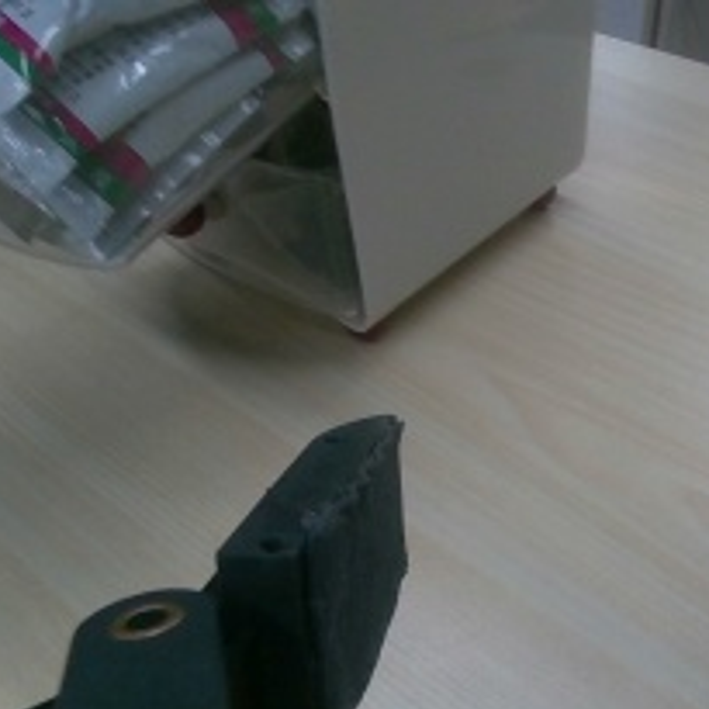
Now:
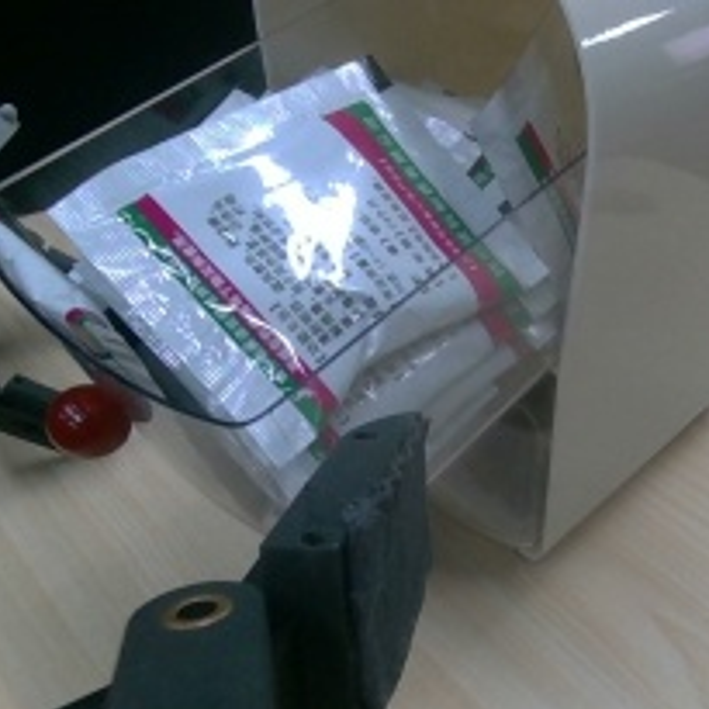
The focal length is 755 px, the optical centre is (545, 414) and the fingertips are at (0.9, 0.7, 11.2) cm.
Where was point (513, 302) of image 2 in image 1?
[255, 3]
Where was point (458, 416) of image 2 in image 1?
[213, 129]
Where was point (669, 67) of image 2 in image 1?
out of view
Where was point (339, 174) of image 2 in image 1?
out of view
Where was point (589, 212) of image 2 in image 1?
out of view
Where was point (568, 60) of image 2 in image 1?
out of view
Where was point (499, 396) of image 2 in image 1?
[260, 114]
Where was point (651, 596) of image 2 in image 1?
[490, 363]
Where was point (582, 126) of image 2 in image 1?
out of view
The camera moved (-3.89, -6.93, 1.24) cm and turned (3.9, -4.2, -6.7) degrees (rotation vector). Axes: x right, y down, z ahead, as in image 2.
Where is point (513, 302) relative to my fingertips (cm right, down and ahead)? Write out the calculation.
In image 1: (255, 3)
Lens distortion: small
Without the rotation = (255, 3) rotated by (-3.9, 4.2, 6.7) degrees = (369, 50)
Disparity in y = 50 - 302 = -252 px
Pixels from centre = 50 - 414 = -364 px
Depth = (focal length * move down - pixels from centre * move ahead) / disparity = (755 * (-6.93) - (-364) * 1.24) / (-252) = (-5232.15 - (-451.36)) / (-252) = -4780.79 / (-252) = 19.0 cm
Right of the camera = (x - centre x) * depth / focal length = (513 - 545) * 19.0 / 755 = -0.8 cm
Down from the camera = (y - centre y) * depth / focal length = (302 - 414) * 19.0 / 755 = -2.8 cm
Offset = (right, down, depth) - fingertips = (-0.8, -2.8, 19.0) - (0.9, 0.7, 11.2) = (-1.7, -3.5, 7.8) cm
Would closing now pinch that exact spot? no
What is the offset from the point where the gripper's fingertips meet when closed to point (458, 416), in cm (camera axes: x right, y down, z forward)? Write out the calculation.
In image 1: (213, 129)
Lens distortion: small
Without the rotation = (213, 129) rotated by (-3.9, 4.2, 6.7) degrees = (314, 162)
Disparity in y = 162 - 416 = -254 px
Pixels from centre = 162 - 414 = -252 px
Depth = (focal length * move down - pixels from centre * move ahead) / disparity = (755 * (-6.93) - (-252) * 1.24) / (-254) = (-5232.15 - (-312.48)) / (-254) = -4919.67 / (-254) = 19.4 cm
Right of the camera = (x - centre x) * depth / focal length = (458 - 545) * 19.4 / 755 = -2.2 cm
Down from the camera = (y - centre y) * depth / focal length = (416 - 414) * 19.4 / 755 = 0.1 cm
Offset = (right, down, depth) - fingertips = (-2.2, 0.1, 19.4) - (0.9, 0.7, 11.2) = (-3.1, -0.6, 8.2) cm
Would closing now pinch that exact spot? no
